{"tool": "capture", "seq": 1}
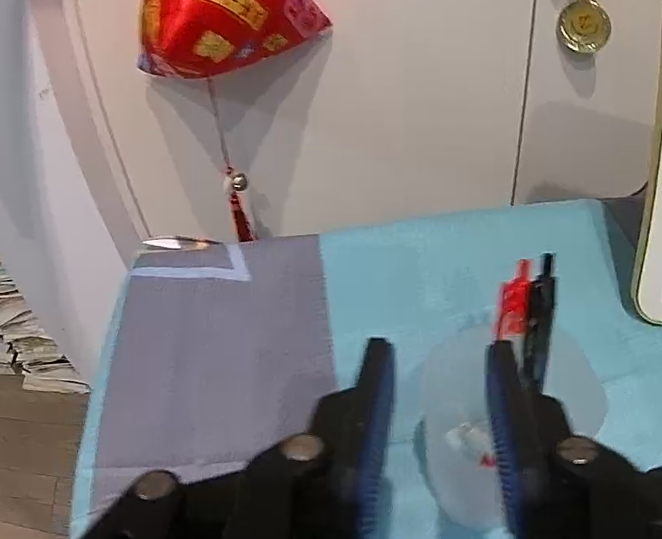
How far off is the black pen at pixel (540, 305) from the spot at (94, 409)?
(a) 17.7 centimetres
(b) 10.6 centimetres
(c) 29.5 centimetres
(c)
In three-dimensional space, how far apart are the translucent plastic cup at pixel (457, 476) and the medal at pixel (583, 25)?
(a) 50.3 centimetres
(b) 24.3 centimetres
(a)
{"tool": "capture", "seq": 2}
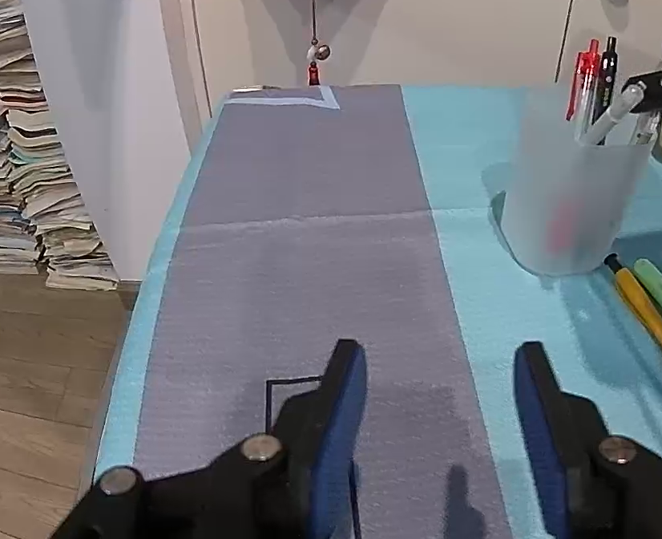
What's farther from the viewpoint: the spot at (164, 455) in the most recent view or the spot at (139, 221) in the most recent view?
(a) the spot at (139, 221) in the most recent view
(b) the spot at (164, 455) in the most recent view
(a)
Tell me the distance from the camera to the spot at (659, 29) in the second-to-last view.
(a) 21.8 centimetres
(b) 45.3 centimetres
(b)
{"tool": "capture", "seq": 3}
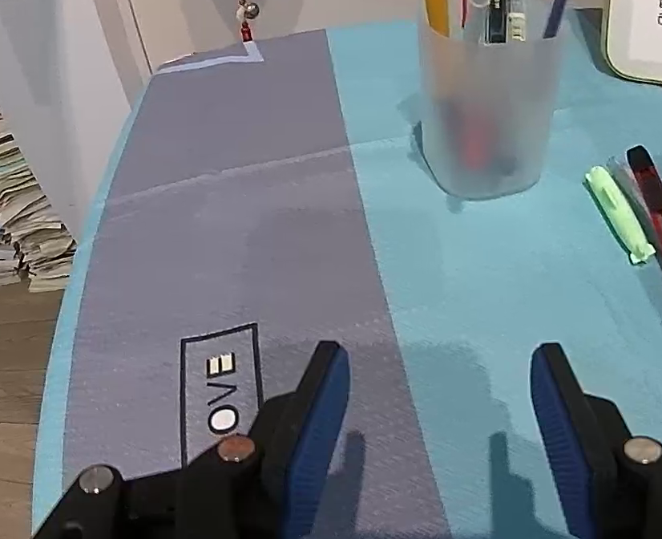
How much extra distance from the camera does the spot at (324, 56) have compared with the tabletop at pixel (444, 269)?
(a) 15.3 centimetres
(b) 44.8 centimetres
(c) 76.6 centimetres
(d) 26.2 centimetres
(a)
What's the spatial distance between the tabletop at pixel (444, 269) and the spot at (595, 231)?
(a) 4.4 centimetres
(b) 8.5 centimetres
(b)
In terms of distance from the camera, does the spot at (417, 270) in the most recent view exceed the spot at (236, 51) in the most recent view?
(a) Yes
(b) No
(b)
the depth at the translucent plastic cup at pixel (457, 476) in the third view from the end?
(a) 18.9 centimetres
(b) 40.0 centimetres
(a)
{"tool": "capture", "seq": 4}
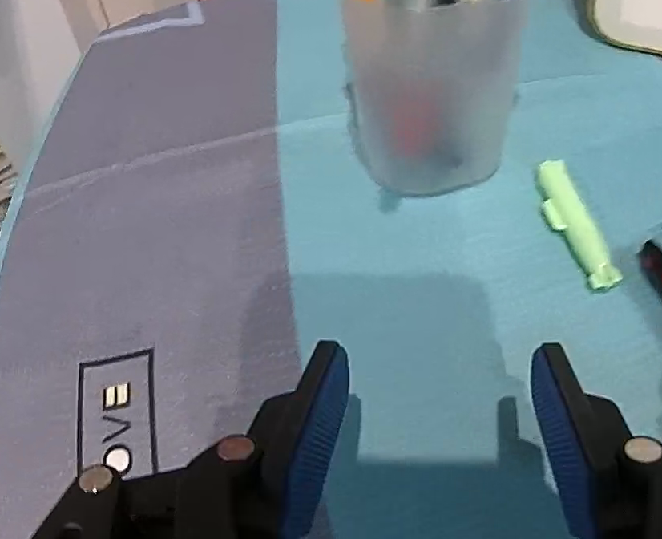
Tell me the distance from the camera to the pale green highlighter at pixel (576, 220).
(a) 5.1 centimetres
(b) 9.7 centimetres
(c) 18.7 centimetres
(c)
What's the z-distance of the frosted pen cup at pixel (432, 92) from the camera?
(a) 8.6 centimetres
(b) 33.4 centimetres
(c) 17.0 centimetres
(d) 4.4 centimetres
(c)
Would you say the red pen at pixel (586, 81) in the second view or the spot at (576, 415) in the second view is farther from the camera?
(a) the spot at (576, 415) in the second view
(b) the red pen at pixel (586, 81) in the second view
(b)
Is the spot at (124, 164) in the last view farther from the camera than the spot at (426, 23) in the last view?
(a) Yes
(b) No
(a)
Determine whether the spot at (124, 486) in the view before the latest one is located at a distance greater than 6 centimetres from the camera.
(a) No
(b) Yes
(b)
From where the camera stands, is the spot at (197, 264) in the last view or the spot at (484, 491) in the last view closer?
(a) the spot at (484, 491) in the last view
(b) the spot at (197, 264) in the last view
(a)
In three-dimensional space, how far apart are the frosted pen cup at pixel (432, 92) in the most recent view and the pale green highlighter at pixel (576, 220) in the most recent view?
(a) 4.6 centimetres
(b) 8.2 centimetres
(b)
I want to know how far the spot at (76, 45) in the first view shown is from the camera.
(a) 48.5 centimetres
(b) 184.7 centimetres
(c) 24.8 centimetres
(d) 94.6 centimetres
(a)
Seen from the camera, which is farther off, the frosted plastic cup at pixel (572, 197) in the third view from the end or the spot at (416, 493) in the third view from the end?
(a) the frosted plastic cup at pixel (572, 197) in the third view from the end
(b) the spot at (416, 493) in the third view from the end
(a)
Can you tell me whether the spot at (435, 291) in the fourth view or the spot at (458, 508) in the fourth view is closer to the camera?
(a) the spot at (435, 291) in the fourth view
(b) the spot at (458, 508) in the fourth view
(b)
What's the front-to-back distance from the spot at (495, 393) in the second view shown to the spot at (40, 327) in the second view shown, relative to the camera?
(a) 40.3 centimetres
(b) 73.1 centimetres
(b)
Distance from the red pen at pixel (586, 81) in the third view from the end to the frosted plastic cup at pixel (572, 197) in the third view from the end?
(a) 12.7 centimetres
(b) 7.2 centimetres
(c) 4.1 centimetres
(b)
